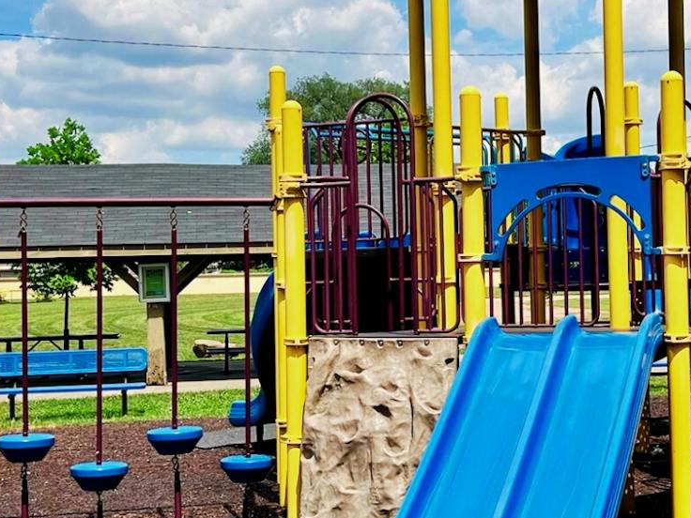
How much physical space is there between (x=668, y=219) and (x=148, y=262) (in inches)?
612

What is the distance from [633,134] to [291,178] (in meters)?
2.97

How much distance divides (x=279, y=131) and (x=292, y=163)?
373 mm

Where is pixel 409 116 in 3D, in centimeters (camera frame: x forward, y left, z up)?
(1012, -49, 107)

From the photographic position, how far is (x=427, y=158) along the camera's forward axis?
10.3m

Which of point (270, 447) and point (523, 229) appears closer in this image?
point (523, 229)

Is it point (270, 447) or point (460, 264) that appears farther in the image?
point (270, 447)

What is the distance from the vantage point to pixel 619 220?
7.72 meters

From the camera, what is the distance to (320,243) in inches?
353

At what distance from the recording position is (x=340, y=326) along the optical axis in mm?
8785

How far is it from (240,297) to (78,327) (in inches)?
620

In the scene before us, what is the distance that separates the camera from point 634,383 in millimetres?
7203

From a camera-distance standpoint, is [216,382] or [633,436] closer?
[633,436]

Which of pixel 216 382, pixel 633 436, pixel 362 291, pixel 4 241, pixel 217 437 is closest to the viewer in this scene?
pixel 633 436

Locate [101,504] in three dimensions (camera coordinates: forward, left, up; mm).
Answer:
(9574, 1668, -1697)

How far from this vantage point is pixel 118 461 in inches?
490

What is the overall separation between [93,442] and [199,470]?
2269mm

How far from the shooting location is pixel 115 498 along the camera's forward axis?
10749 mm

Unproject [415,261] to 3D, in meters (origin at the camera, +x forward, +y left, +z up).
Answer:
(9.03, -0.47, -0.02)

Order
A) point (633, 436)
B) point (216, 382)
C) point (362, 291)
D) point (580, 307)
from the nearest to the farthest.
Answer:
1. point (633, 436)
2. point (580, 307)
3. point (362, 291)
4. point (216, 382)

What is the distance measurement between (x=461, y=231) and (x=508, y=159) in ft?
5.60

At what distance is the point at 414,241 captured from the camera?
8953mm

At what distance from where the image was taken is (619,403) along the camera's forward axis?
7.16 m
